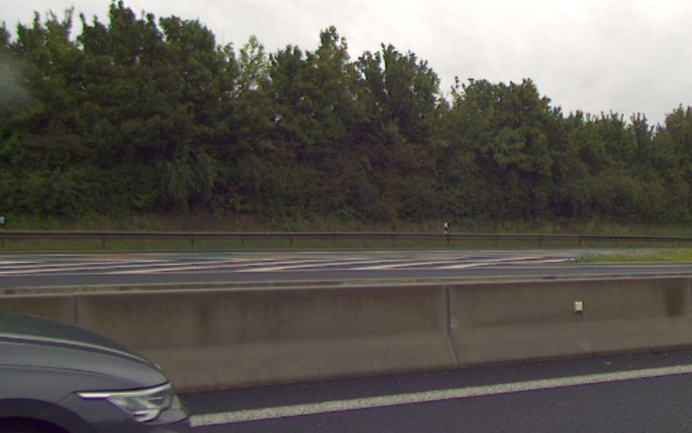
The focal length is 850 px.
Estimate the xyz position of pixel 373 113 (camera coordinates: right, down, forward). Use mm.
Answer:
(1845, -6468, 56074)

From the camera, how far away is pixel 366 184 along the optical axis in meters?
50.2

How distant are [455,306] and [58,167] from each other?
3528 cm

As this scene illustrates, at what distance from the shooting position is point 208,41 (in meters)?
47.7

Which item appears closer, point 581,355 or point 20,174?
point 581,355

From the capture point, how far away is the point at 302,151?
4953 centimetres

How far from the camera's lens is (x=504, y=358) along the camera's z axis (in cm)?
858

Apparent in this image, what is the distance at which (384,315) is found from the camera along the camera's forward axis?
317 inches

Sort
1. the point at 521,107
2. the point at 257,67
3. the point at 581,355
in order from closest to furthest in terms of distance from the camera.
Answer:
the point at 581,355 < the point at 257,67 < the point at 521,107

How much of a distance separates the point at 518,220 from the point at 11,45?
33175mm

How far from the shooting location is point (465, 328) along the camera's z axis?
8.45 m

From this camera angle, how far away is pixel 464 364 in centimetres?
822

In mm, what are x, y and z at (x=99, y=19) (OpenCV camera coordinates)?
(-12520, -9642, 44427)

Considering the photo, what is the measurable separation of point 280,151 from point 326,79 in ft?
17.9

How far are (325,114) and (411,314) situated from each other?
4171 centimetres

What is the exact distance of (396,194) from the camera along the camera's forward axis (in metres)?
52.7

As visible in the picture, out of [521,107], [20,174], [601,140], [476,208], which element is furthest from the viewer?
[601,140]

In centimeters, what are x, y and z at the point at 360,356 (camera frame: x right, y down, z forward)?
(14, 122, 781)

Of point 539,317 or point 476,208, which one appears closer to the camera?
point 539,317

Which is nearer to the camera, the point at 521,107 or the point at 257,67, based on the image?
the point at 257,67

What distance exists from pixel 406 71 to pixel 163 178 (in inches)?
741

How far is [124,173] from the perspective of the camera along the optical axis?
42.4m

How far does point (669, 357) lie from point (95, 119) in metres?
36.0
